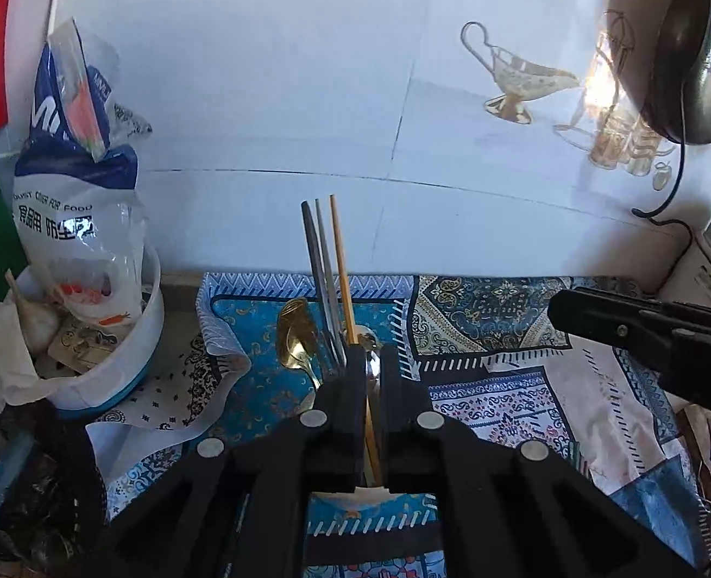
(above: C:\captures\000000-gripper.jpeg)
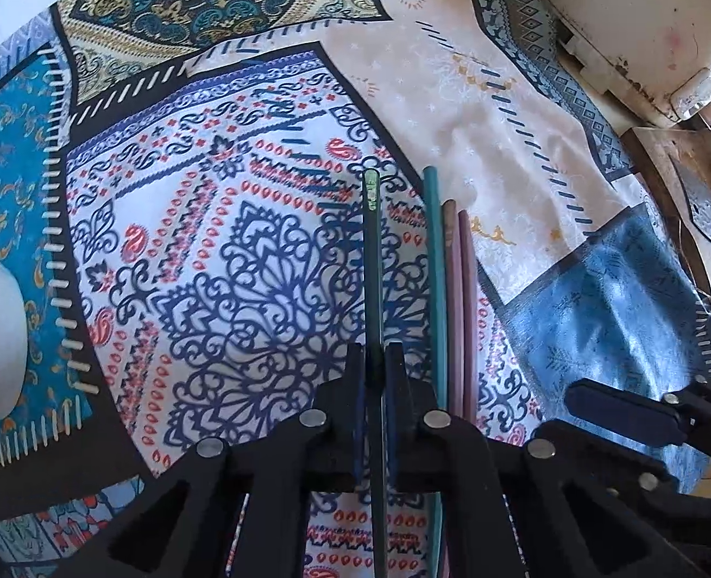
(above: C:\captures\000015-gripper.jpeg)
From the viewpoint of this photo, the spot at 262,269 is 13.4 centimeters away.
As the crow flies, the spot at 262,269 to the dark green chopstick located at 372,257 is 4.6 centimeters.
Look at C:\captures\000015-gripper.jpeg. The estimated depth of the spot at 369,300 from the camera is 12.9 centimeters.
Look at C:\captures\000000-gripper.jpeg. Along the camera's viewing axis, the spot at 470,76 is 22.7 centimeters out.
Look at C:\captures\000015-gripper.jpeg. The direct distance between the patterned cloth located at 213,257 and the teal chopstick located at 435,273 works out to 9.4 centimeters.
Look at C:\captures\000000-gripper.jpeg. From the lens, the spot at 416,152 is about 27.7 centimeters away.
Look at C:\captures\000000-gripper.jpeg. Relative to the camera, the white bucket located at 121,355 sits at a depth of 20.7 centimeters.
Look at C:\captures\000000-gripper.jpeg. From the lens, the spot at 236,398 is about 30.1 centimeters away.
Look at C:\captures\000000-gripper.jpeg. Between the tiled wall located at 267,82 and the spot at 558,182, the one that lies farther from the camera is the spot at 558,182.
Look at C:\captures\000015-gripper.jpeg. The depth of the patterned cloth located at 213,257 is 13.2 centimeters.
